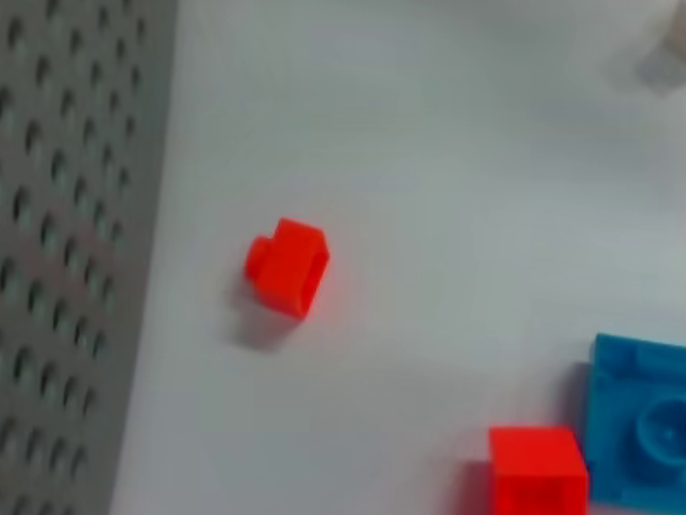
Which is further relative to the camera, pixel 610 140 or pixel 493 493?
pixel 610 140

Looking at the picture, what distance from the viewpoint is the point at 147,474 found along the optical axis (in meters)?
0.214

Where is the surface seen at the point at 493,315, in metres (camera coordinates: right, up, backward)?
(0.031, -0.012, -0.219)

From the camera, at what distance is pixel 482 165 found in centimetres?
23.0

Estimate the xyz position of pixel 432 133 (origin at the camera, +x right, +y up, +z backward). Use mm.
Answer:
(20, 27, -233)

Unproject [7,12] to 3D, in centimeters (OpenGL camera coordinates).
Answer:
(-4.4, 3.2, -13.8)

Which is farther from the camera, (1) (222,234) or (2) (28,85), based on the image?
(1) (222,234)

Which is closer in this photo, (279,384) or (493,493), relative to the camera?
(493,493)

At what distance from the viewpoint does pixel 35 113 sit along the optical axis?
14.9 centimetres

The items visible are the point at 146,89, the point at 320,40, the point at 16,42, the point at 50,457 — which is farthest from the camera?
the point at 320,40

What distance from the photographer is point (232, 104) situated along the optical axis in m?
0.239

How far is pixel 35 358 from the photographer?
0.508 ft

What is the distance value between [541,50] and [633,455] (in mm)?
91

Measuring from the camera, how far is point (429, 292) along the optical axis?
0.221 meters

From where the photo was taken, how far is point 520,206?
0.741 ft

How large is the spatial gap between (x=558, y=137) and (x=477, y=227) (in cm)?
2.7

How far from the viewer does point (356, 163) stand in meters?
0.232

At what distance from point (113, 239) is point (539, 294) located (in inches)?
3.48

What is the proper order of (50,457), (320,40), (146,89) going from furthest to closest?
(320,40) → (146,89) → (50,457)

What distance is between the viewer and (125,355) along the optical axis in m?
0.203

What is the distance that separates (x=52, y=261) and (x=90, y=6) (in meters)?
0.043

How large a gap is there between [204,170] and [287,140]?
0.064 ft
